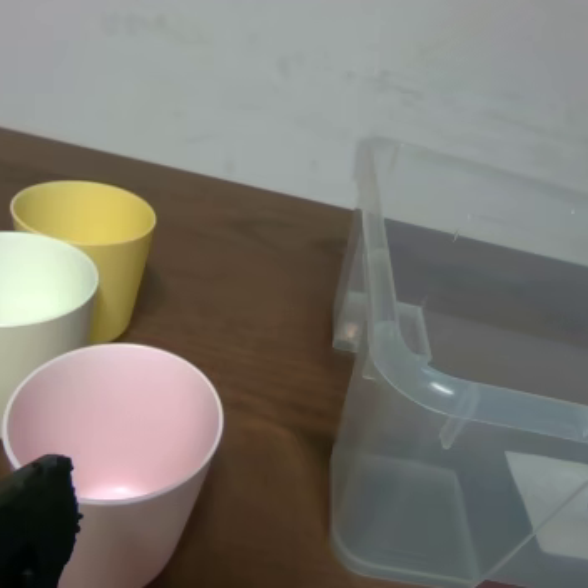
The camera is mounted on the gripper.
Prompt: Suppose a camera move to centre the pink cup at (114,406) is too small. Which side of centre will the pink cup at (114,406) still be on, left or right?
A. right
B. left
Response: B

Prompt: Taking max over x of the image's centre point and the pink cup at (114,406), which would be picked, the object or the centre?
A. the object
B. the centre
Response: B

